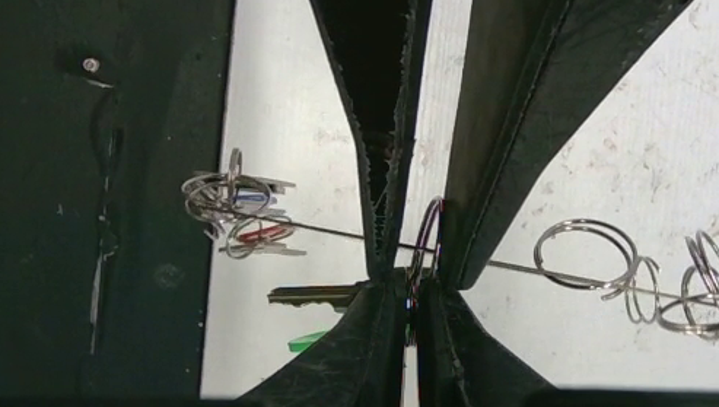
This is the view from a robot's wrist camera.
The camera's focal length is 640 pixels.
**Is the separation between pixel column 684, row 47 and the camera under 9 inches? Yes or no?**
No

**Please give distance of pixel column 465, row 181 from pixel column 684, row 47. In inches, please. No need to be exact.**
That's roughly 15 inches.

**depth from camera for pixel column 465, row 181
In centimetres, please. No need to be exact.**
That's 12 centimetres.

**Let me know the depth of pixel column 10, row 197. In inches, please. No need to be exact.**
Estimated at 15 inches.

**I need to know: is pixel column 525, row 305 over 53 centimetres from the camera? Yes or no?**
No

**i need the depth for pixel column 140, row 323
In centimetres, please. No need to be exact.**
Maybe 39 centimetres.

